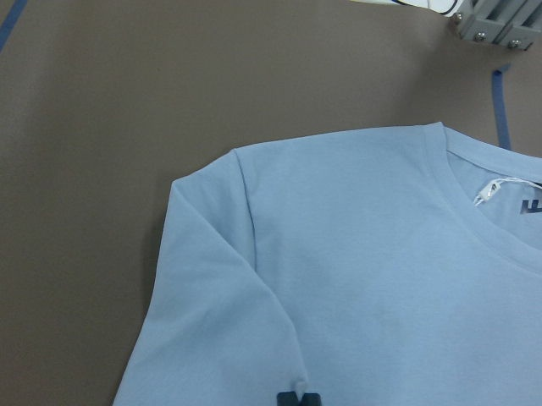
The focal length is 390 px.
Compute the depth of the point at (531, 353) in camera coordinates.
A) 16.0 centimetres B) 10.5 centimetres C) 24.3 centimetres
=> C)
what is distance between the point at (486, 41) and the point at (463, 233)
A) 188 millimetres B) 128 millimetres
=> A)
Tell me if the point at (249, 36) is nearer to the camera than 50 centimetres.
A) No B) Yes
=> B)
